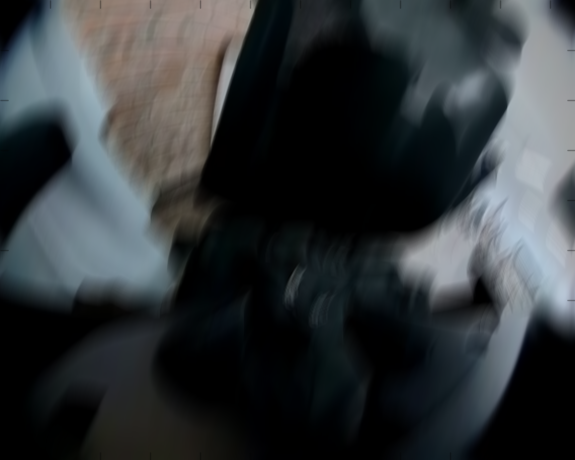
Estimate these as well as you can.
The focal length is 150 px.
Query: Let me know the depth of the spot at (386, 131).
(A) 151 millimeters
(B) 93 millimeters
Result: (A) 151 millimeters
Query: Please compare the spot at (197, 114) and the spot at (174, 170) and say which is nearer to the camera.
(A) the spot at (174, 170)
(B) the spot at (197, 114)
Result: (B) the spot at (197, 114)
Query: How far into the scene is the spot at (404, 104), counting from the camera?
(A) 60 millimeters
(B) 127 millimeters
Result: (B) 127 millimeters
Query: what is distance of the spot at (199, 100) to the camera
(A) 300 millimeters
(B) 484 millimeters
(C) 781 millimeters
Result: (B) 484 millimeters
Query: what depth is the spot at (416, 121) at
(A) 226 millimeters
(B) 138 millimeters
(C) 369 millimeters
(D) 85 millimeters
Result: (B) 138 millimeters
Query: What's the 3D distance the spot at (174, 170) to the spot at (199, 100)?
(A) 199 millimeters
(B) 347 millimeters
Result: (B) 347 millimeters
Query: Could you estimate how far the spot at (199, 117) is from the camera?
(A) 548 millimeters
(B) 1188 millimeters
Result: (A) 548 millimeters
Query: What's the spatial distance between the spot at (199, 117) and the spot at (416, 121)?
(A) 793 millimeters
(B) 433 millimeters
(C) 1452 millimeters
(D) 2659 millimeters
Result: (A) 793 millimeters
